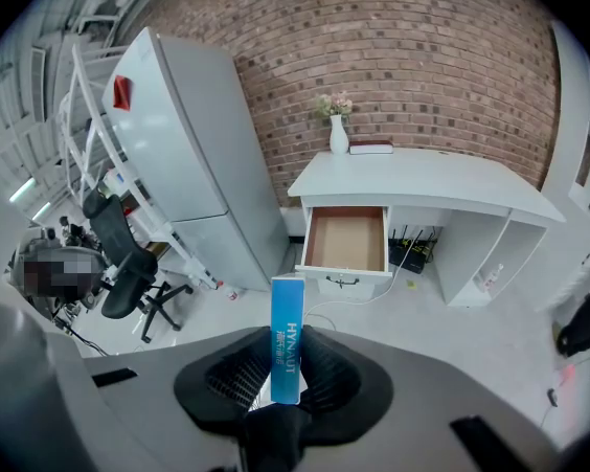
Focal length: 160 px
What distance is the small blue box at (286, 334) from the camera at? -> About 10.1 cm from the camera.
How far away does the drawer at (346, 241) sit from the point where this was shot? -> Around 65.8 cm.
Let me know the depth of the spot at (411, 170). -> Roughly 54.8 cm.
Say the depth of the spot at (258, 239). -> Its depth is about 96.7 cm.
please estimate depth for the spot at (412, 242) -> Its depth is about 110.2 cm.
Which is at less depth: the spot at (357, 320) or the spot at (203, 272)? -> It looks like the spot at (357, 320) is nearer.
Determine the distance from the spot at (412, 242) to the drawer at (346, 241). -> Just about 83.6 cm.
